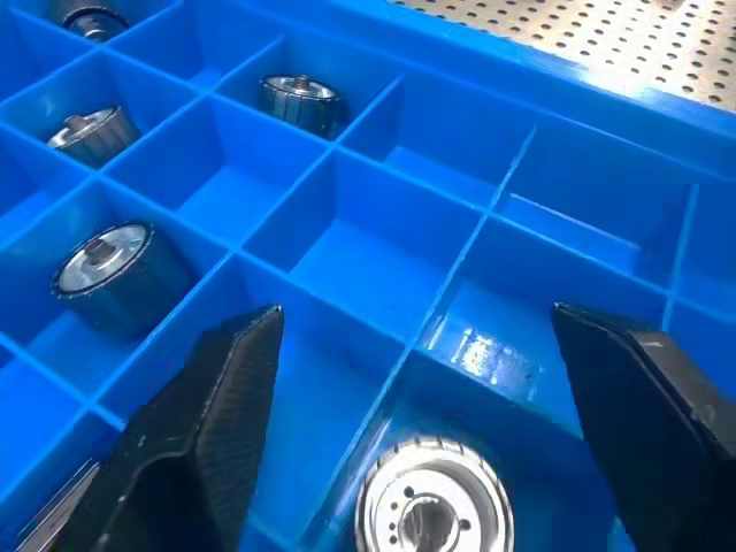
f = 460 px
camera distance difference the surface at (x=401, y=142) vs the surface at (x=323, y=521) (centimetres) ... 8.3
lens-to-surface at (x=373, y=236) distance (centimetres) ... 17.3
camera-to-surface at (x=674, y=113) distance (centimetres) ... 13.8
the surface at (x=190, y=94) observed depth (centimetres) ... 16.9
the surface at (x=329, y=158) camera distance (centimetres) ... 15.2
